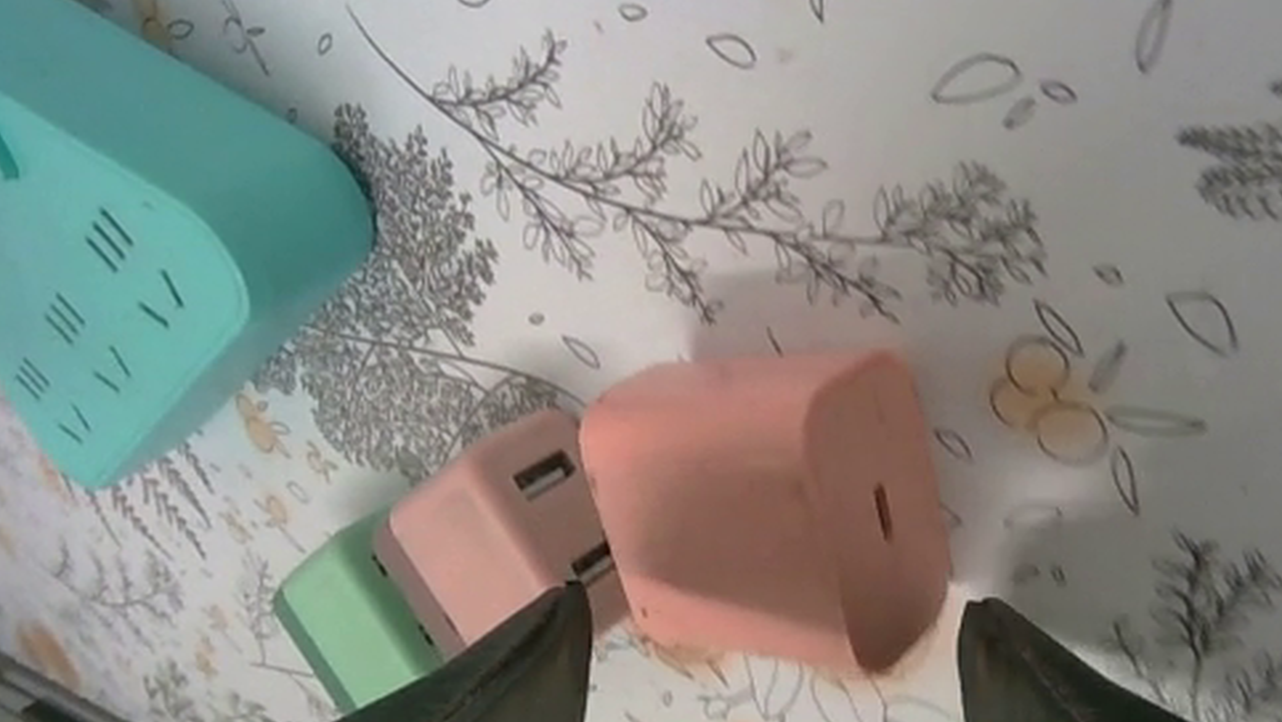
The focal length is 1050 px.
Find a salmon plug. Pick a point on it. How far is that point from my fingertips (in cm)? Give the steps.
Where the fingertips would meet: at (773, 616), depth ≈ 14.9 cm
Salmon plug: at (771, 497), depth ≈ 13.3 cm
Forward = object depth - fingertip depth = 13.3 - 14.9 = -1.6 cm
Right of the fingertips ≈ 0.0 cm
Down from the fingertips ≈ -1.7 cm
Total distance = sqrt(forward^2 + right^2 + down^2) = sqrt((-1.6)^2 + 0.0^2 + (-1.7)^2) = 2.3 cm
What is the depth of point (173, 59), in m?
0.202
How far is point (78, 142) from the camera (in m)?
0.181
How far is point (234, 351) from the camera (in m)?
0.205
